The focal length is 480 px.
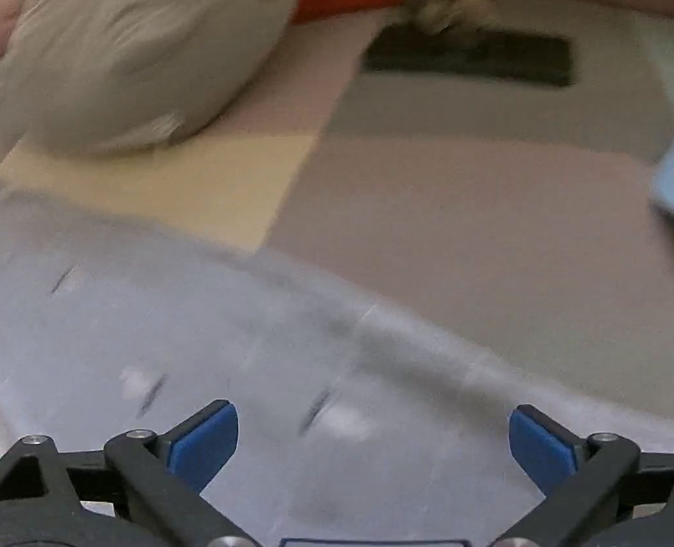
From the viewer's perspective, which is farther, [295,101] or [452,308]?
[295,101]

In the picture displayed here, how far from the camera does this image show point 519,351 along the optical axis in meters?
0.184

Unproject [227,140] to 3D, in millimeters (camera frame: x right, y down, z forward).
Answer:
(-75, -89, 312)

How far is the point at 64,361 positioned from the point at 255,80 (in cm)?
24.8

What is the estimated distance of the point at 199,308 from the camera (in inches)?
9.01

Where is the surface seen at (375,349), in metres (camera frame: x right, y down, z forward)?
(0.016, 0.031, 0.197)

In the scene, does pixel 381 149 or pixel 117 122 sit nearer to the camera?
pixel 381 149

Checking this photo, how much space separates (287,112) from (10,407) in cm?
25.5

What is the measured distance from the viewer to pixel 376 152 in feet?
0.898

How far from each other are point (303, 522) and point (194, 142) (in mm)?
257

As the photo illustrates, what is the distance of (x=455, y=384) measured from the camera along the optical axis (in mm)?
181

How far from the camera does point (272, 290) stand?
22.6 centimetres

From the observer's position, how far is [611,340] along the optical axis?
0.584ft

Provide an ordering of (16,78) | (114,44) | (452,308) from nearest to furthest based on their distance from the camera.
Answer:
(452,308), (114,44), (16,78)

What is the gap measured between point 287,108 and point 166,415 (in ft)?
0.717

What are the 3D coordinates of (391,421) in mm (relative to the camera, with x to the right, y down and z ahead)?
(20, 56, 177)

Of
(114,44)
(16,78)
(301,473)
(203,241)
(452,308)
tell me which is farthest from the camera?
(16,78)

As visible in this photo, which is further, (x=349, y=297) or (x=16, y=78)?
(x=16, y=78)

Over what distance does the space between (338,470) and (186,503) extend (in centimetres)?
11.0

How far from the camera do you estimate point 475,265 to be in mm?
214

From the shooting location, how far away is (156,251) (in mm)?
261

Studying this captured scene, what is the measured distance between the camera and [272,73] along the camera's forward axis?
358mm

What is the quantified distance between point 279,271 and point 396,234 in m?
0.059
